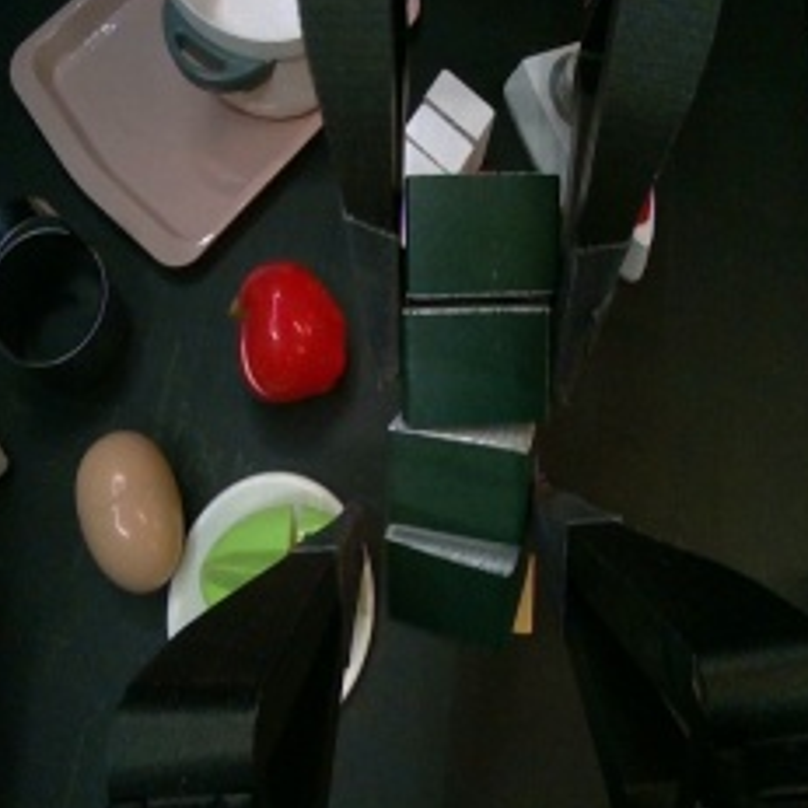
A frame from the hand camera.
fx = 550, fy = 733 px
How far is the pink tray at [127, 141] from where the picture was taken, in centimeters? Number only.
32.3

Give your best guess for how wide the red pepper at [292, 327] is. I need it in centimeters. Number only.
5.2

When you look at this picture and think about how far things are from the camera, which would you say is nearer, the egg at [127, 501] or the black round pot at [40, 281]?
egg

